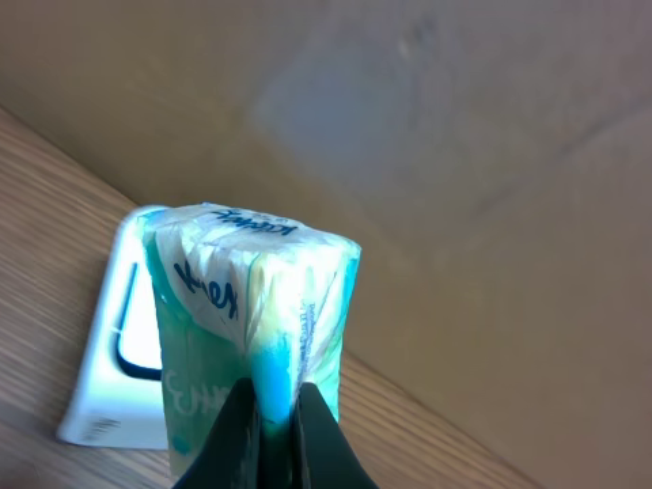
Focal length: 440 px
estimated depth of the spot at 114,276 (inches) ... 8.7
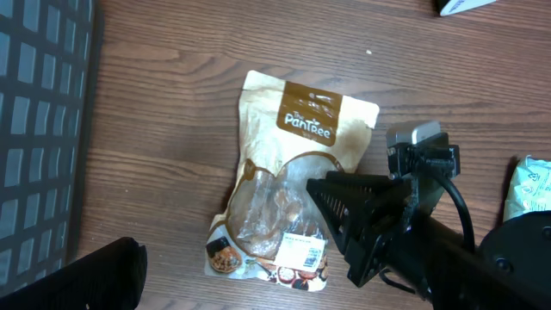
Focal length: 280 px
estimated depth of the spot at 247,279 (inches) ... 13.0
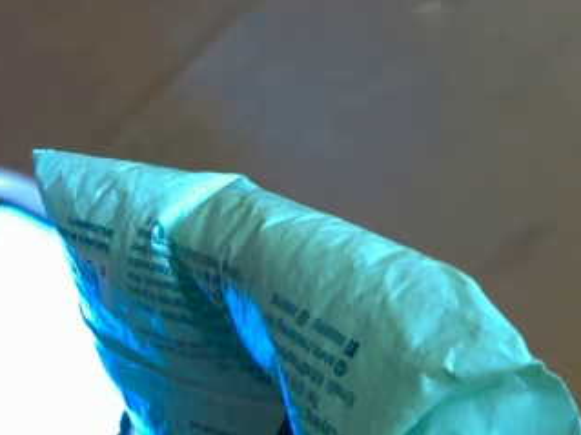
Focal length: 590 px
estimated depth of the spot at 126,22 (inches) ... 9.8
